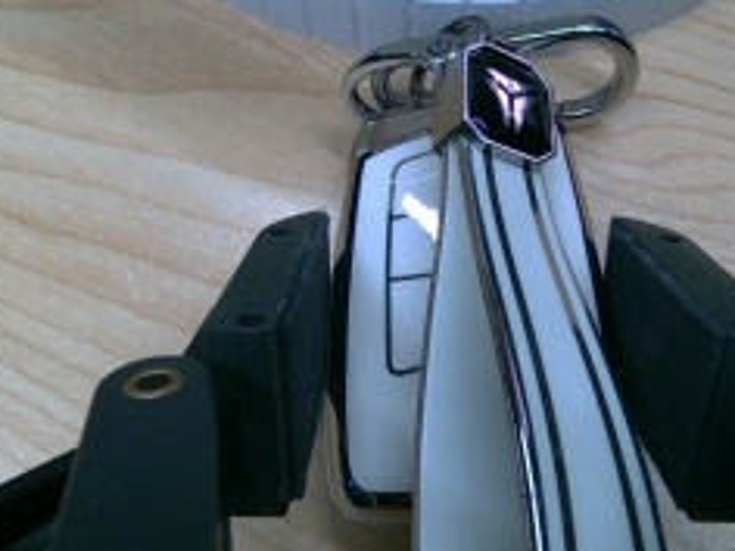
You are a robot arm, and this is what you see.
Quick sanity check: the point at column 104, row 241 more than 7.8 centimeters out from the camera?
Yes.
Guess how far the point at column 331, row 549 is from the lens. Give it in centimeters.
9.9 centimeters.
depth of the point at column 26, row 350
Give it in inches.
4.5 inches.
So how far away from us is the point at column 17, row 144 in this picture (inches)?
5.1 inches.
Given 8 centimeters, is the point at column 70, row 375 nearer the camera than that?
No.
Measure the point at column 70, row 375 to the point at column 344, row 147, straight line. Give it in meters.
0.060 meters.
